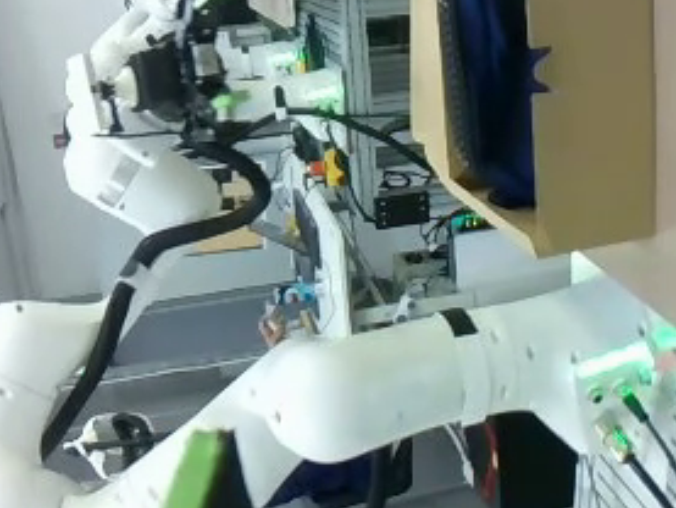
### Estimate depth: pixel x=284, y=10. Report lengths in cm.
Around 215.0 centimeters.

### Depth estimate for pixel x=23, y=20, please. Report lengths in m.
Roughly 4.945 meters.

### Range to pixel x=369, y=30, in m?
Around 2.531 meters.

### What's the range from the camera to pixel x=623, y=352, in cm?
Looks like 83.2 centimeters.

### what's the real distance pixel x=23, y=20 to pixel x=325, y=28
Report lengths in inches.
They're about 125.9 inches apart.

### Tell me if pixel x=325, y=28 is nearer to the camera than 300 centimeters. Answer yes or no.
yes

